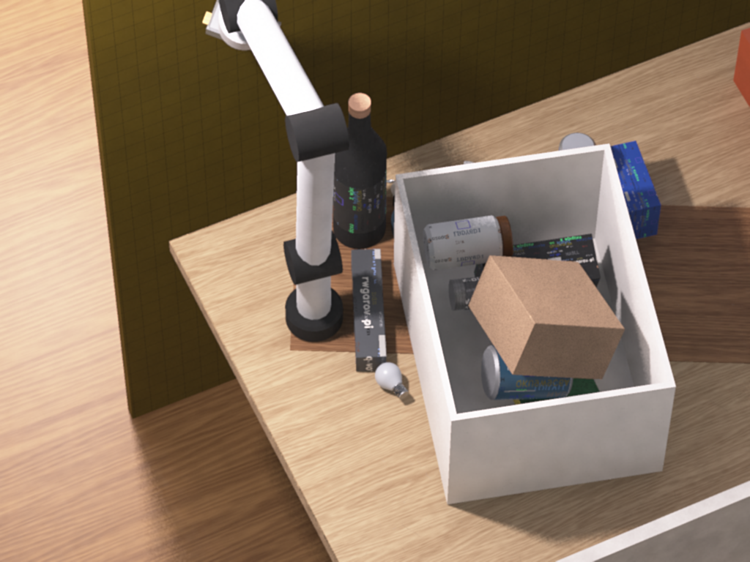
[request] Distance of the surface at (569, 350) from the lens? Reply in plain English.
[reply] The camera is 4.28 m from the surface at (569, 350).
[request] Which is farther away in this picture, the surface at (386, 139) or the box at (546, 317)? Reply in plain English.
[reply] The surface at (386, 139) lies farther out.
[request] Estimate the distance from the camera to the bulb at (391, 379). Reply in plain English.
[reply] The depth is 4.45 m.
